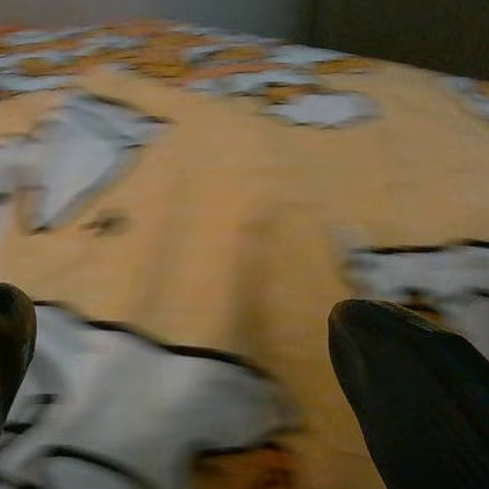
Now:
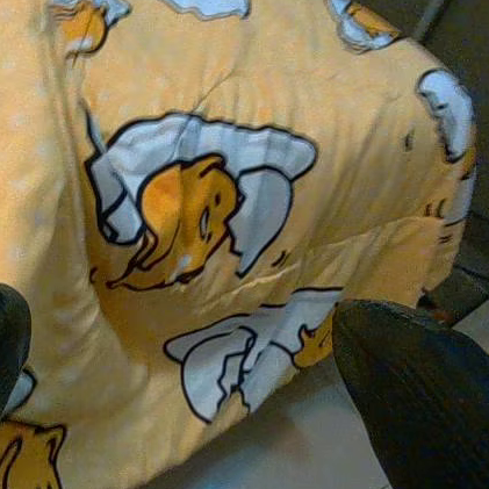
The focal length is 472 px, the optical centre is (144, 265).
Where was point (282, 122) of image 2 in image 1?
out of view
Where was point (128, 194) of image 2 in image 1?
hidden
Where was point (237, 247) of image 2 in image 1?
hidden
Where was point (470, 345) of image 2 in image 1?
on the gripper
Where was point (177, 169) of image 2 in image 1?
hidden
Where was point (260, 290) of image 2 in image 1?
out of view
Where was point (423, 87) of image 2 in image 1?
out of view
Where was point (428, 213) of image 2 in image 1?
out of view
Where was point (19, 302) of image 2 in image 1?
on the gripper
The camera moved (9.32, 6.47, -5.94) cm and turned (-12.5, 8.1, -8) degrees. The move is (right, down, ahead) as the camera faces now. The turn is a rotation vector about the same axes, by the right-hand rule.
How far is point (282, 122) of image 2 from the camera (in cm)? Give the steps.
Same point in image 1: out of view, so can't triangulate
Estimated depth ≈ 45.0 cm
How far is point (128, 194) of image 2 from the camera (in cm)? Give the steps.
Same point in image 1: hidden, so can't triangulate
Estimated depth ≈ 37.1 cm
